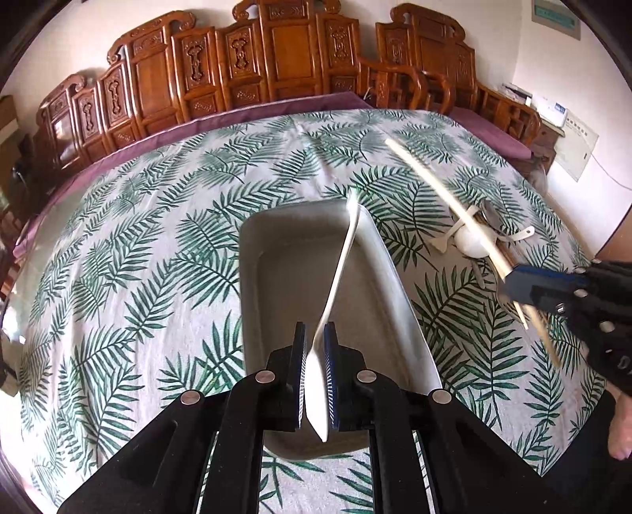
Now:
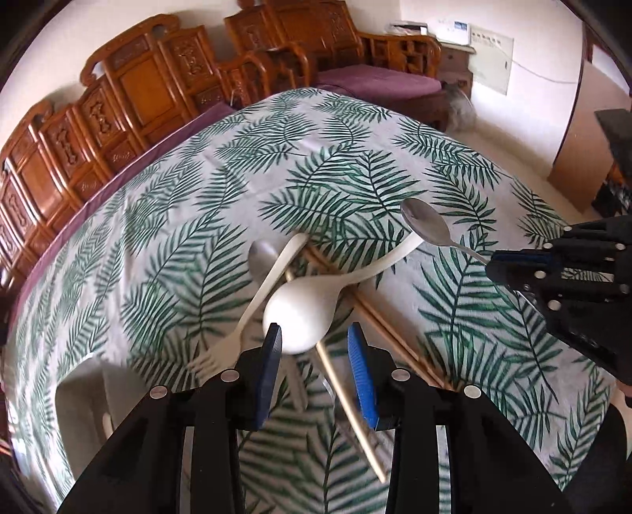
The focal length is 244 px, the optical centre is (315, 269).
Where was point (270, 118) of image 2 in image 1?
[427, 128]
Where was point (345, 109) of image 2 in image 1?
[479, 147]
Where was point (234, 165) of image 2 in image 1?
[412, 147]
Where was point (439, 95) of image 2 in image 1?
[528, 162]
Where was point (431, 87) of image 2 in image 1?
[524, 154]
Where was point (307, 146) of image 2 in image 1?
[462, 161]
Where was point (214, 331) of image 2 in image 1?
[426, 232]
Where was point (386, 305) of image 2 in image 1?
[513, 256]
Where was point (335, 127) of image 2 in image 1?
[476, 157]
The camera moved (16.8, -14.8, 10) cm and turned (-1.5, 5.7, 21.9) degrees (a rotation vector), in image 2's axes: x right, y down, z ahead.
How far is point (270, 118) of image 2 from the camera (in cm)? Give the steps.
Same point in image 1: (427, 128)
Lens distortion: too large to triangulate
Depth by eye ≈ 40.4 cm
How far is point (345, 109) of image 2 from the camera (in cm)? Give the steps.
Same point in image 1: (479, 147)
Lens distortion: too large to triangulate
Depth by eye ≈ 37.9 cm
